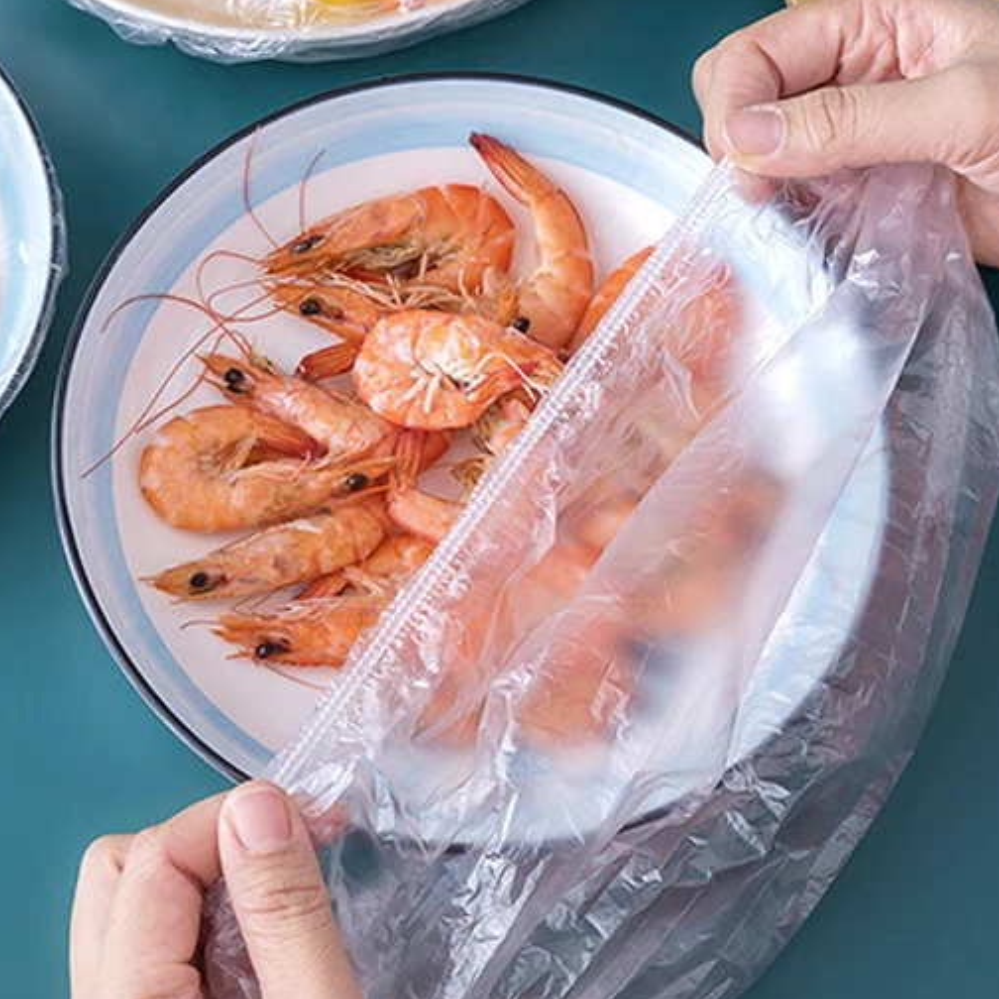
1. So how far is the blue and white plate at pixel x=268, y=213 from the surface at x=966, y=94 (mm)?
176 mm
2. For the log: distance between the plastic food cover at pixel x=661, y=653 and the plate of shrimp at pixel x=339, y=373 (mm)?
117 mm
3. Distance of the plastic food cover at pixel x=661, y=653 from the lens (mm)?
638 mm
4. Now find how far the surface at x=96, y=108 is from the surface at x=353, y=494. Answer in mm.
130 mm
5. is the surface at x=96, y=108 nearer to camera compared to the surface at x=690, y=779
no
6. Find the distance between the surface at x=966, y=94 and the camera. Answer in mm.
654 mm
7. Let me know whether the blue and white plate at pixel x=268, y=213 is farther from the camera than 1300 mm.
no
